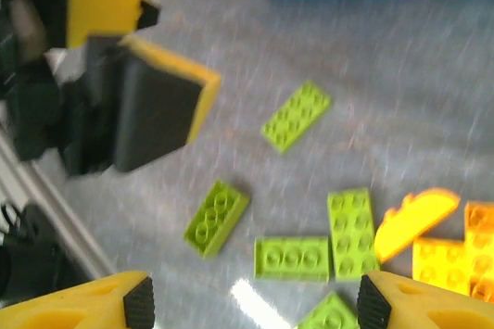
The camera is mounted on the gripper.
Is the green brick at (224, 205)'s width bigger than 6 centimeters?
no
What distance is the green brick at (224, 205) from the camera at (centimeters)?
The camera is 33.1 centimeters from the green brick at (224, 205).
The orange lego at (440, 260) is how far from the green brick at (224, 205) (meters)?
Just about 0.178 meters.
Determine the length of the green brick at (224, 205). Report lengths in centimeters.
6.5 centimeters or so.
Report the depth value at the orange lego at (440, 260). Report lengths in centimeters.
Around 24.0 centimeters.
